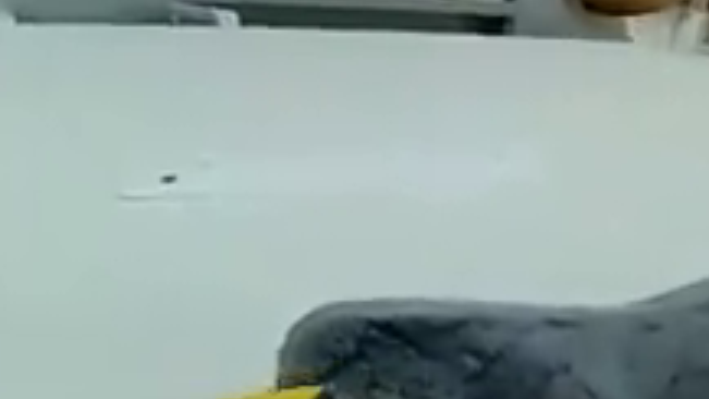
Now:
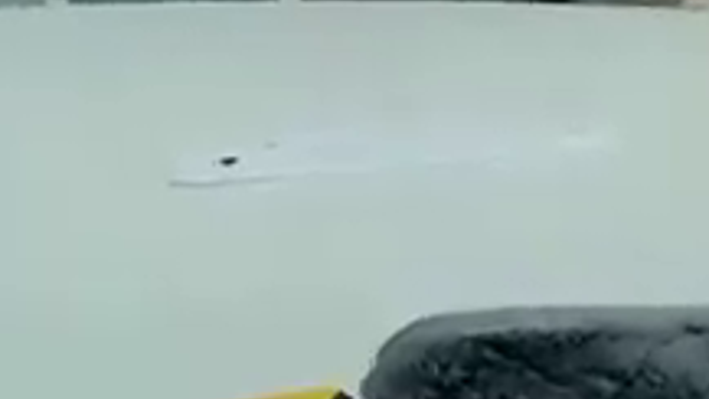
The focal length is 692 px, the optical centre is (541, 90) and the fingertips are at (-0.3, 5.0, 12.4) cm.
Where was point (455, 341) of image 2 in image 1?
[350, 321]
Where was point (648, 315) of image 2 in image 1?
[523, 310]
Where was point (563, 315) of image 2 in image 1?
[439, 306]
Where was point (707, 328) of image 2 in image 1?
[569, 322]
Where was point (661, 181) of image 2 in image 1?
[575, 208]
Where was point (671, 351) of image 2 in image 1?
[532, 340]
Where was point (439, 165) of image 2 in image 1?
[367, 188]
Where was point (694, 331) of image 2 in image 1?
[556, 324]
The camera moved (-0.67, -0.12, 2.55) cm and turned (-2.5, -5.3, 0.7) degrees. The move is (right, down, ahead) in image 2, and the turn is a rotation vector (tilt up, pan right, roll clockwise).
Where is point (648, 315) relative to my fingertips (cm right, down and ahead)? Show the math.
Same point in image 1: (523, 310)
Lens distortion: too large to triangulate
Estimated depth: about 14.9 cm
Right of the camera: about 2.4 cm
Down from the camera: about 5.1 cm
Offset = (right, down, depth) - fingertips = (2.4, 5.1, 14.9) - (-0.3, 5.0, 12.4) = (2.7, 0.1, 2.5) cm
Would the fingertips close on that exact spot? no
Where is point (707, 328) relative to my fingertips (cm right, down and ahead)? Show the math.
Same point in image 1: (569, 322)
Lens distortion: too large to triangulate
Estimated depth: about 14.7 cm
Right of the camera: about 3.8 cm
Down from the camera: about 5.4 cm
Offset = (right, down, depth) - fingertips = (3.8, 5.4, 14.7) - (-0.3, 5.0, 12.4) = (4.1, 0.4, 2.3) cm
Would the fingertips close on that exact spot? no
